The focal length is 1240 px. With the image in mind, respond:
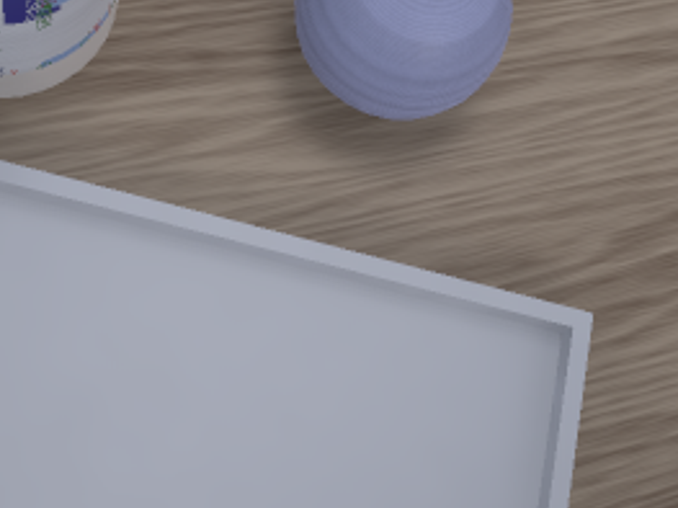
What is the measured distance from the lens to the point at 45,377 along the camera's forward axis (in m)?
0.305

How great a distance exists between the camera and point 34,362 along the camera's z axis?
1.000ft

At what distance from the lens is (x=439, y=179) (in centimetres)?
34.5

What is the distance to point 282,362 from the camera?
1.045 ft

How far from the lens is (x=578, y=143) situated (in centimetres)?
35.8

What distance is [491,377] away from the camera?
1.083 ft
